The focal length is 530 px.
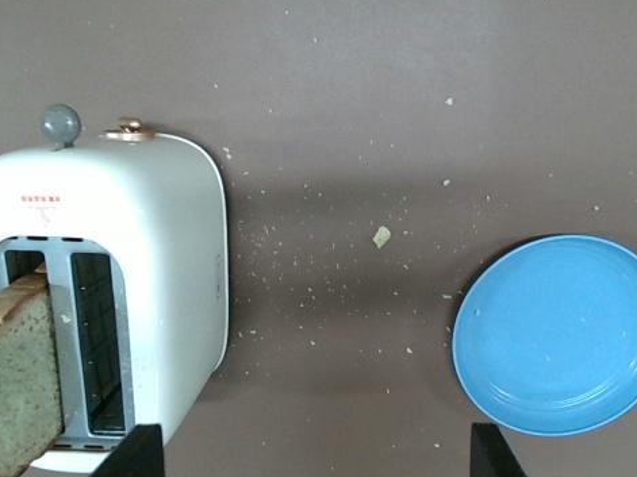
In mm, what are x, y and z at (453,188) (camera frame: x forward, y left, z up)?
(460, -121, 44)

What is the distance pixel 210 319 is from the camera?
0.434 meters

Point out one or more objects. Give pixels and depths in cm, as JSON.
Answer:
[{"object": "toaster", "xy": [91, 299], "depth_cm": 36.0}]

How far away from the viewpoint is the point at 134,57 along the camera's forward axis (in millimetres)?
455

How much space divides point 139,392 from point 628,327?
1.392ft

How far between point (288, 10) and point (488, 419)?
1.397ft

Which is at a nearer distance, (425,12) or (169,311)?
(169,311)

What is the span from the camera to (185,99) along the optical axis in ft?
1.511

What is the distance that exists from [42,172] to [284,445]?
35.7 cm

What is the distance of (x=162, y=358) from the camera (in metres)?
0.347

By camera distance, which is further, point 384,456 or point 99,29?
point 384,456

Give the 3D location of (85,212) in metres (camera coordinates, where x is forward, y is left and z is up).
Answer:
(0.321, 0.138, 0.015)

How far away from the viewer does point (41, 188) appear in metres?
0.320

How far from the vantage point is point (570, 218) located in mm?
457

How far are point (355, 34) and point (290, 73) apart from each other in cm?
6.4

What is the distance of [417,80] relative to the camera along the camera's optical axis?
440mm

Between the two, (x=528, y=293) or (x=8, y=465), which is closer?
(x=8, y=465)

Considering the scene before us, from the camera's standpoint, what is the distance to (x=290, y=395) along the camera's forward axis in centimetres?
52.3
